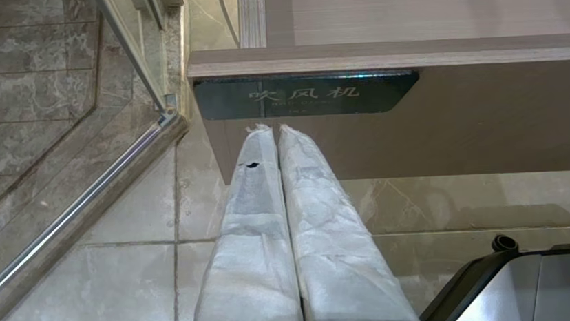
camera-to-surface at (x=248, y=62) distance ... 179 millimeters
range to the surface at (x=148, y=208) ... 582 millimeters
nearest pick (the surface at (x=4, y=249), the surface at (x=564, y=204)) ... The surface at (x=4, y=249)
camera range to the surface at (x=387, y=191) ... 625 millimeters
